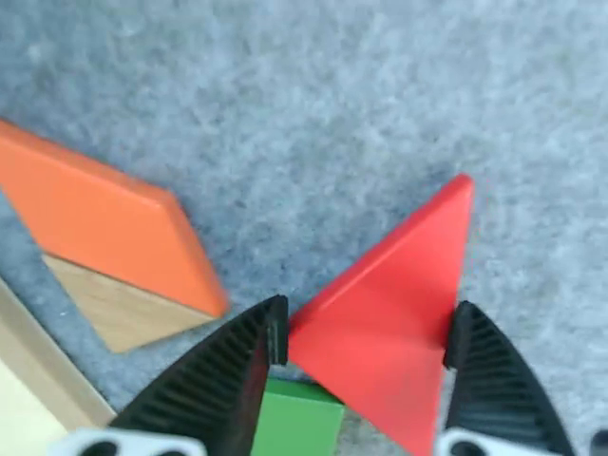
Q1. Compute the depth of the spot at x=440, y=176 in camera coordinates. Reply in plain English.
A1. Estimated at 10.8 centimetres.

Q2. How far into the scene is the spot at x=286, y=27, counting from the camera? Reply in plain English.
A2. It's 9.7 centimetres away.

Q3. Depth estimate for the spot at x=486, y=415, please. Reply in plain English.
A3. Roughly 8.2 centimetres from the viewpoint.

